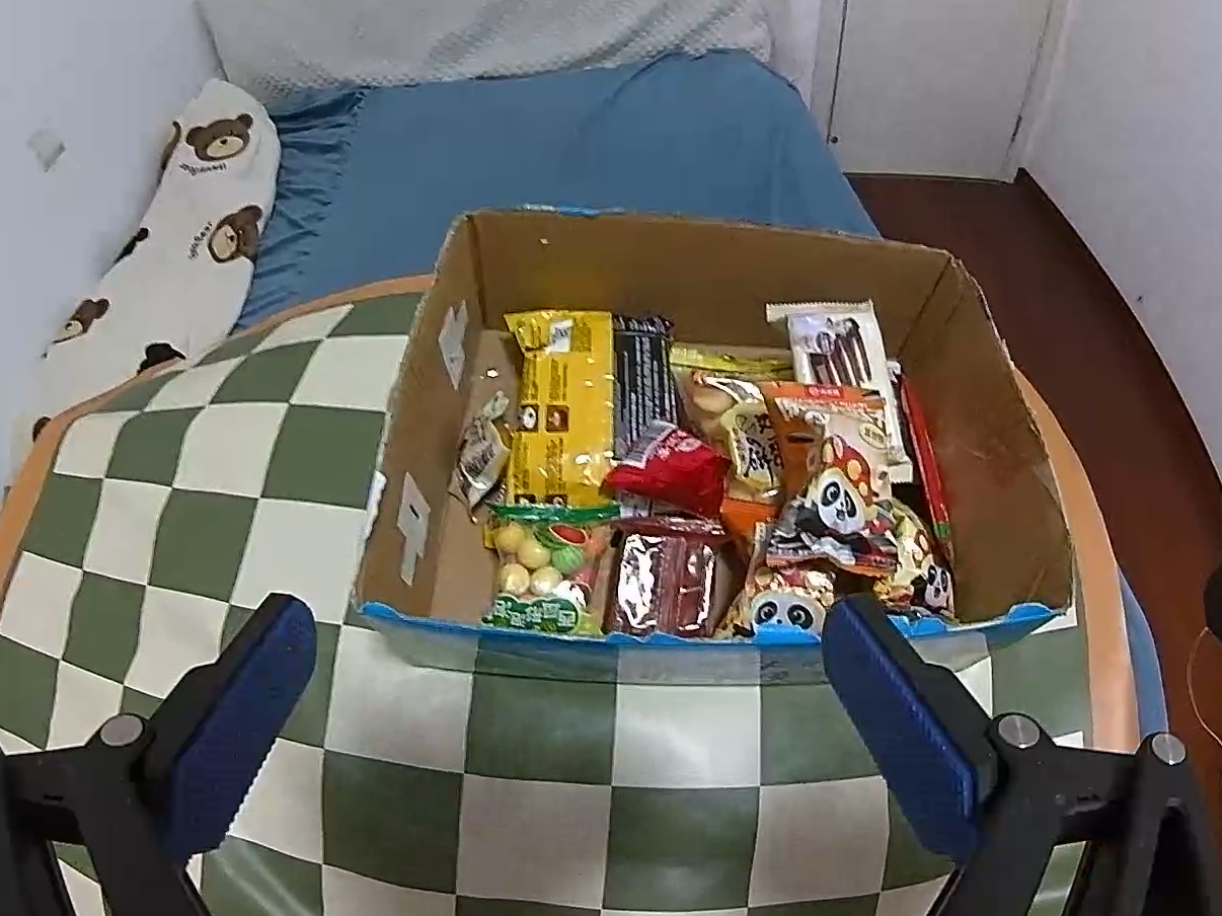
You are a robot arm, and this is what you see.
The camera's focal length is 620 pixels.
Operator: Which is closer: the blue sheet @ 561,155, the red packet @ 668,469?
Robot: the red packet
Operator: width of the red packet @ 668,469? Report lengths in centimetres.
Robot: 5.5 centimetres
Operator: The green-and-white checked table @ 521,844 — depth? Report lengths in centimetres.
Robot: 27.1 centimetres
Operator: Can you tell me which is farther away, the bear-print pillow @ 176,246 or the yellow packet @ 561,408?
Robot: the bear-print pillow
